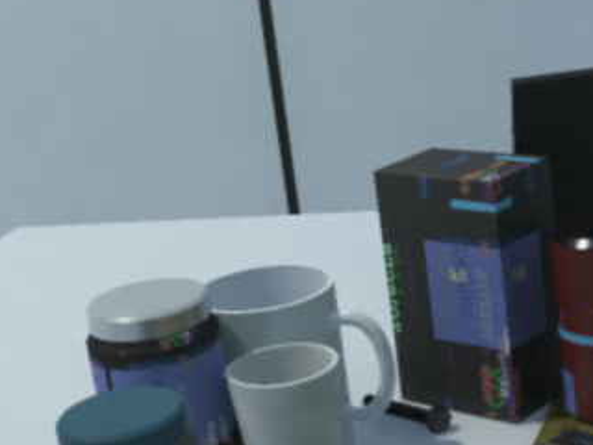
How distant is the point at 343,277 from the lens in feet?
4.050

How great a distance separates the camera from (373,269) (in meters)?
1.243

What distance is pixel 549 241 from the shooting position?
0.902 metres

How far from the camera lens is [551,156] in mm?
959

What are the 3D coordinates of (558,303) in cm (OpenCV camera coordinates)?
(16.2, 5.0, 87.2)

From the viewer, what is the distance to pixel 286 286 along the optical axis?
3.038 feet

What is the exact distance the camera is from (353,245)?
1321 millimetres

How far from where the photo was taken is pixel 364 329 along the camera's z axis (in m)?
0.858

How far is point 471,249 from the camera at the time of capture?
2.881 ft

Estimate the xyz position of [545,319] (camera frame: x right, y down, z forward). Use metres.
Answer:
(0.160, 0.063, 0.907)
